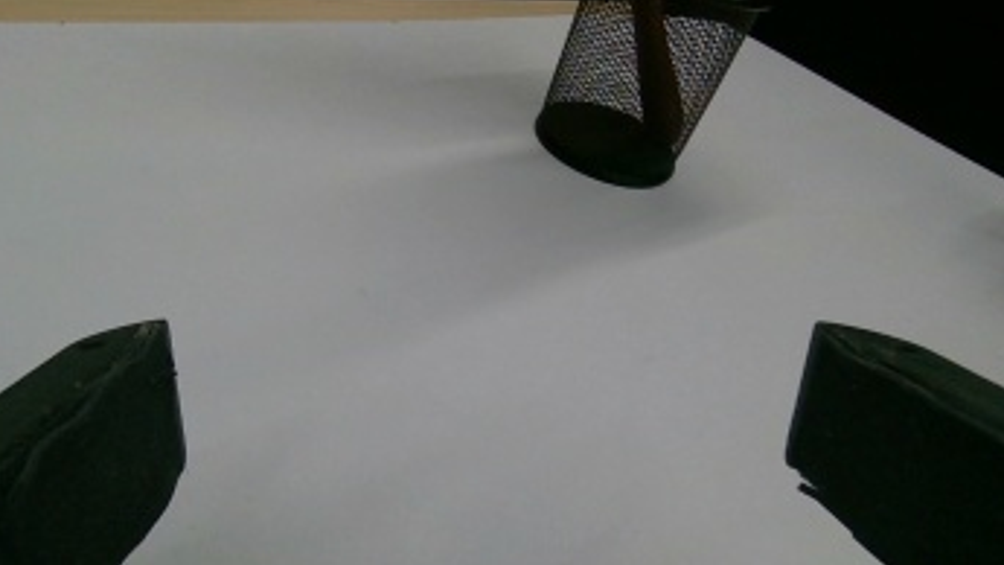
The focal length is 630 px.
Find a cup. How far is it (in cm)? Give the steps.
Position in the image: (635, 85)
Edge pixels: (568, 38), (706, 107)
Apparent size = √((706 − 568)² + (107 − 38)²) = 154 px
Physical size ≈ 7.7 cm
Depth = focal length × physical size ÷ apparent size = 630 × 7.7 ÷ 154 = 31.5 cm
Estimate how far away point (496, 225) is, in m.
0.283
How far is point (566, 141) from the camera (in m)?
0.336
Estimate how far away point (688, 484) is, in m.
0.206
